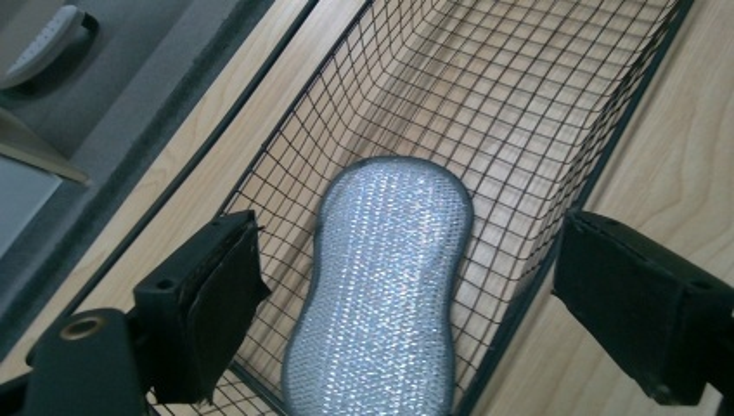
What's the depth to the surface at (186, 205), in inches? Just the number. 12.5
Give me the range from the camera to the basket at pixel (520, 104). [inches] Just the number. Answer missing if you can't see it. 10.2
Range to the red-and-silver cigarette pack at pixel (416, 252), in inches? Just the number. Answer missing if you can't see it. missing
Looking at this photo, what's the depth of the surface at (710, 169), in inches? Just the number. 8.4
